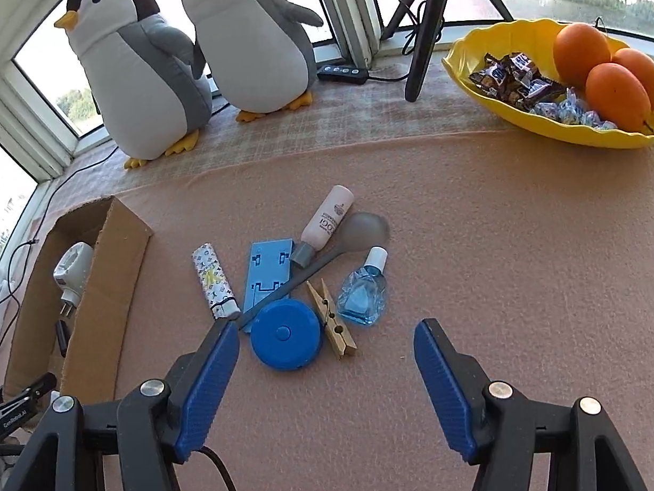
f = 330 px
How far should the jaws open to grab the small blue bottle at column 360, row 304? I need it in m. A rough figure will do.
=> 0.03
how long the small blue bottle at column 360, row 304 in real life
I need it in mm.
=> 56
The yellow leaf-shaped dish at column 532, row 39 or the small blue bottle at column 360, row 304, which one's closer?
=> small blue bottle
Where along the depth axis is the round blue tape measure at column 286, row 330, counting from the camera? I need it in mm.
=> 216
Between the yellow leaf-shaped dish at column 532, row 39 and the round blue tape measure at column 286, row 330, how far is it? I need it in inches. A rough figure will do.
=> 16
